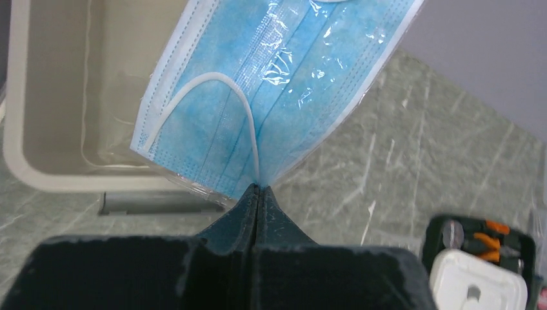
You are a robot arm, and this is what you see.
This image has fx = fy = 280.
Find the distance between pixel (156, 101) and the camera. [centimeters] around 14.5 cm
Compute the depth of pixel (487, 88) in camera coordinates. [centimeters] around 51.5 cm
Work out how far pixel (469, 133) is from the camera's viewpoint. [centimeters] around 53.8 cm
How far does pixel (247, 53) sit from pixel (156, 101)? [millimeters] around 54 mm
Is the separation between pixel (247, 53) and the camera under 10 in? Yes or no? yes
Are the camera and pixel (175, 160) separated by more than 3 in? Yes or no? yes
